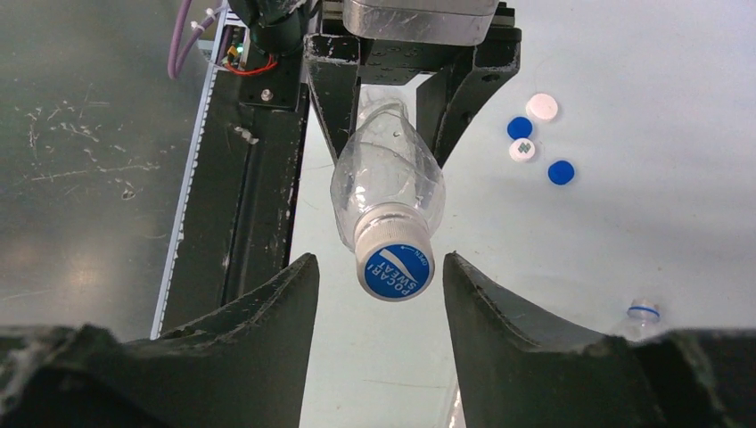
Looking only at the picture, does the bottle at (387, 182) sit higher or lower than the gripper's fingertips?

Higher.

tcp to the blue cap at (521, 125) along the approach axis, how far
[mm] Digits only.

327

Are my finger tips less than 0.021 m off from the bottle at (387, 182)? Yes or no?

No.

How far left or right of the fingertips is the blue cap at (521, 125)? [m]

0.184 to the right

